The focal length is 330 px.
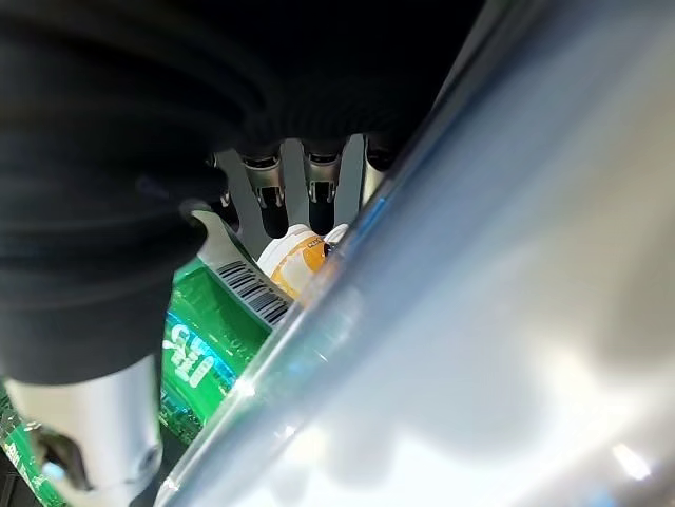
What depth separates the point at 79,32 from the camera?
0.121ft

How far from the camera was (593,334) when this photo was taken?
7.2cm

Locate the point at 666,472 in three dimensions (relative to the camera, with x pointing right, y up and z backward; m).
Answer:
(0.079, -0.046, -0.075)

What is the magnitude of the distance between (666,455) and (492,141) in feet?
0.267

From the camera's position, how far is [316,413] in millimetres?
89

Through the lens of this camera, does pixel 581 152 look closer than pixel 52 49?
No

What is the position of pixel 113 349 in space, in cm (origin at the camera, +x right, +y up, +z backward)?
(-3.8, -1.4, -6.2)

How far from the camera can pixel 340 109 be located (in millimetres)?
68

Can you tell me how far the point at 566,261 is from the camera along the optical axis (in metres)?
0.073

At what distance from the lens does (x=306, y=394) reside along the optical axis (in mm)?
90

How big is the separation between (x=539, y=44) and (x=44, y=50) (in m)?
0.083

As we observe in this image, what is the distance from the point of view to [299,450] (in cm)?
9.1

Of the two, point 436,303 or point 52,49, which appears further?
point 436,303

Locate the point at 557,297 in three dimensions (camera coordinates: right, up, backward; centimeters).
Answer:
(5.2, -0.6, -7.5)

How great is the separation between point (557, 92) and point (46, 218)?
9.3cm

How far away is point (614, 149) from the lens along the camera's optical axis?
0.066m

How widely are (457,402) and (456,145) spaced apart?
0.196ft

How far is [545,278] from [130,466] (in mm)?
105

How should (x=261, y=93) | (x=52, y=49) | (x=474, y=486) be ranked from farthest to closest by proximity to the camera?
(x=474, y=486) → (x=261, y=93) → (x=52, y=49)

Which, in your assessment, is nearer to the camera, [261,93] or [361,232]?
[261,93]

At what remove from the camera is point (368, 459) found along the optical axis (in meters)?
0.086

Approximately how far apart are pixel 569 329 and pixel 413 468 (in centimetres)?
4.8

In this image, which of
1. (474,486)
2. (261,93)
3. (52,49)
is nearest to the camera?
(52,49)
